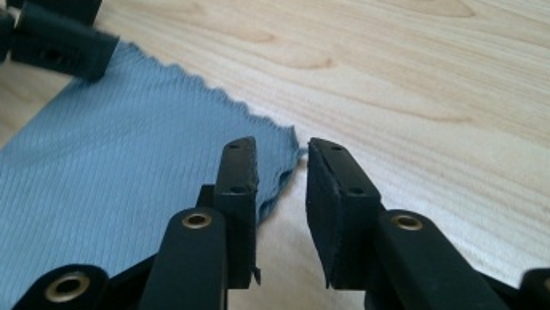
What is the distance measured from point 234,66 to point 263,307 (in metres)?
0.111

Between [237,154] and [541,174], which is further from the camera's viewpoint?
[541,174]

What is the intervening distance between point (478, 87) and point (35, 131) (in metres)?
0.205

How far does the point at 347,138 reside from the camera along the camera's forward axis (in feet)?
0.492

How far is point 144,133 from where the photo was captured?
156 millimetres

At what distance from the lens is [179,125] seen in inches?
6.18

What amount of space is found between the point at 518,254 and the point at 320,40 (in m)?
0.122

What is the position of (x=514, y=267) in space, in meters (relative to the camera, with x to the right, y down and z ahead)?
(0.082, 0.039, 0.123)

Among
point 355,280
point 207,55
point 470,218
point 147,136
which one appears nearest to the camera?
point 355,280

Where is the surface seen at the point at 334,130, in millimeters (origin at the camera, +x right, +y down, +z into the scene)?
(26, -11, 152)

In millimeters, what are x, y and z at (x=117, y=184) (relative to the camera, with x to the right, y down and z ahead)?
(-68, 13, 144)

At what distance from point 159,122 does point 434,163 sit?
12.0 centimetres

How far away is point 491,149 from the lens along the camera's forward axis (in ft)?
0.473

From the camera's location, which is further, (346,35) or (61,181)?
(346,35)

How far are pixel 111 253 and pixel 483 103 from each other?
16.6 centimetres

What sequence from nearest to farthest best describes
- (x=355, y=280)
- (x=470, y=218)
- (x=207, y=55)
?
(x=355, y=280), (x=470, y=218), (x=207, y=55)

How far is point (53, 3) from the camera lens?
17.1 cm

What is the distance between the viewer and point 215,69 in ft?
0.563

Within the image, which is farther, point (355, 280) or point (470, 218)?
point (470, 218)

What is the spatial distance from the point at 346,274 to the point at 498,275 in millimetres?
77

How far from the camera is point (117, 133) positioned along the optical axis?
0.514ft

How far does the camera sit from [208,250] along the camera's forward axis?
2.37 inches

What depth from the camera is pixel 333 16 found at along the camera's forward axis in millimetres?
184
